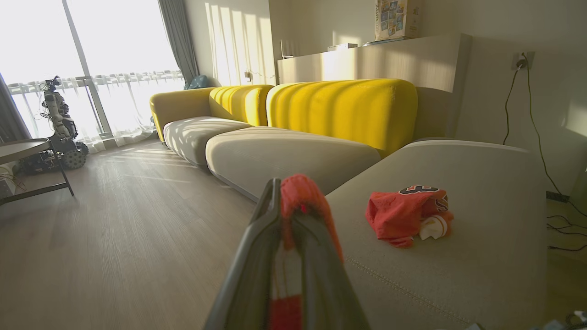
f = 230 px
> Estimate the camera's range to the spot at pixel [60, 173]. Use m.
2.253 m
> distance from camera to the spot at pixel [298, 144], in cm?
123.3 cm
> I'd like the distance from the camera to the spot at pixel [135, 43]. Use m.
3.101 m
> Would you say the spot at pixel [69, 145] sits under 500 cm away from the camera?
yes
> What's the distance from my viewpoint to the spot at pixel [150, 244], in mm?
1122 mm
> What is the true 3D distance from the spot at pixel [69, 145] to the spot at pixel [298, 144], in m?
2.731 m
